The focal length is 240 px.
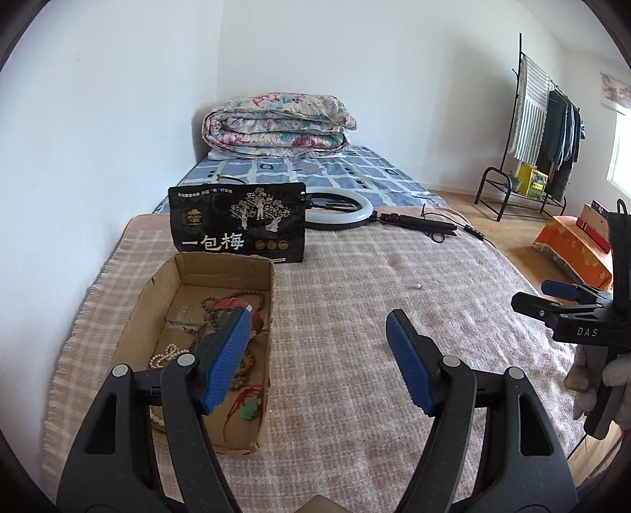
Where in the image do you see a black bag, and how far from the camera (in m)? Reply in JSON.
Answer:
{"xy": [239, 223], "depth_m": 0.392}

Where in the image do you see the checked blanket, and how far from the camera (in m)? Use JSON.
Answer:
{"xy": [355, 316], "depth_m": 0.348}

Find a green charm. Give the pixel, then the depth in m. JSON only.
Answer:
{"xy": [251, 410], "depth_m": 0.208}

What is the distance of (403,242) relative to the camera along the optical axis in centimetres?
53.0

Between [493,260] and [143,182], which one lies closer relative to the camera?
[493,260]

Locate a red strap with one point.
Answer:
[233,304]

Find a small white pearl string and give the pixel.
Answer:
(166, 357)

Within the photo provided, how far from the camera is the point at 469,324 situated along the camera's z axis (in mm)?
334

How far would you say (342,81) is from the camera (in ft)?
4.367

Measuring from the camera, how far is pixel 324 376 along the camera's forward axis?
0.865 ft

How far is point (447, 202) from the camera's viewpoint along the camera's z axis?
172.9cm

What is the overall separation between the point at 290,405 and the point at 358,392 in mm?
81

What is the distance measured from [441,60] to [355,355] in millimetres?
2062

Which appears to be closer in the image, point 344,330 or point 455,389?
point 455,389

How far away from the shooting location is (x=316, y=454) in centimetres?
18.3

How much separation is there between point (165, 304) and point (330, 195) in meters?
0.549

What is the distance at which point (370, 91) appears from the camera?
54.88 inches

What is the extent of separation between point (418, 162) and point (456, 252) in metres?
1.515

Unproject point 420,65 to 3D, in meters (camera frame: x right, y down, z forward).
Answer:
(0.765, -1.344, 1.286)

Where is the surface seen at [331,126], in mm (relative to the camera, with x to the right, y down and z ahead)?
(74, -593, 1070)

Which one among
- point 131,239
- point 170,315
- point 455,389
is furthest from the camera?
point 131,239

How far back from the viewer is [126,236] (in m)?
0.437
